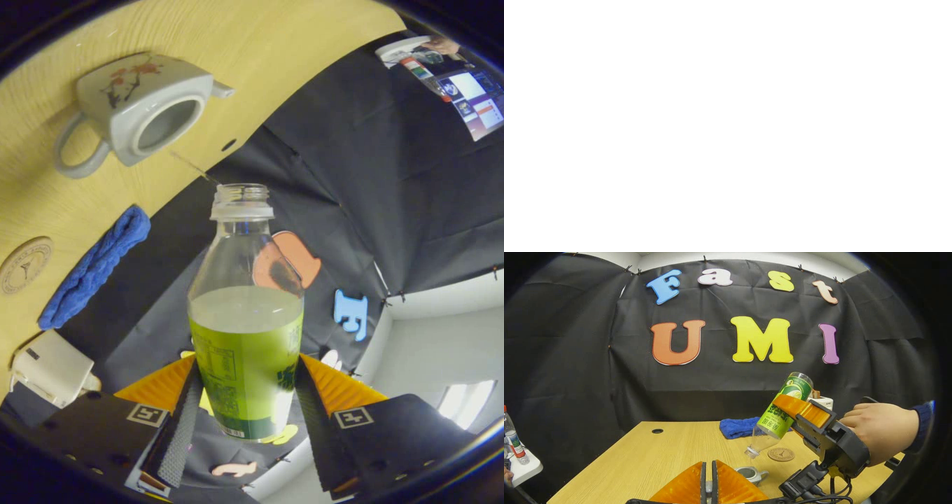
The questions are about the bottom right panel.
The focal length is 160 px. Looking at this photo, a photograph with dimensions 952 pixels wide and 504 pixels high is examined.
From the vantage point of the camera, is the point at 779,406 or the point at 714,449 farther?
the point at 714,449

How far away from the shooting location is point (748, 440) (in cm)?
53.9

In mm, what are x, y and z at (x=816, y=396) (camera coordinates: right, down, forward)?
(427, 79, 644)

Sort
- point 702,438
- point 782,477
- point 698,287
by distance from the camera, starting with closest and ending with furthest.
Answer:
point 782,477 → point 702,438 → point 698,287

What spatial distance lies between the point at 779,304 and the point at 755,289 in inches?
7.50

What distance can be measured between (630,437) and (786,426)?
58.0 cm

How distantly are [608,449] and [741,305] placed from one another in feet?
3.387

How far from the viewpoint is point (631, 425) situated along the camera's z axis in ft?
2.393

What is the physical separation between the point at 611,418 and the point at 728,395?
26.54 inches

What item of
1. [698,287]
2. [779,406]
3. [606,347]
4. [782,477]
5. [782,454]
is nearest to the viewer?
[779,406]

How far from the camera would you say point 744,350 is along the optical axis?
0.806m

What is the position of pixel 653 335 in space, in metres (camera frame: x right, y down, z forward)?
(-0.413, -0.299, 0.790)

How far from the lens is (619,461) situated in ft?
1.001

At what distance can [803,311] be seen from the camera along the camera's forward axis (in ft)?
2.750

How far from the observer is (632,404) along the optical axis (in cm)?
74.1

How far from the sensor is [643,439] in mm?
489

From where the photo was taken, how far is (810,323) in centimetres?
83.0

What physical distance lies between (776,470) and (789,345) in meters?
0.721

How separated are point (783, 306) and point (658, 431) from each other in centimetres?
106.3

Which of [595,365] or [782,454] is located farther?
[595,365]

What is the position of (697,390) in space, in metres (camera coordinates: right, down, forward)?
(-0.153, 0.073, 0.770)

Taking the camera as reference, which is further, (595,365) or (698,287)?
(698,287)

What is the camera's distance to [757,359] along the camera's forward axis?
0.804m
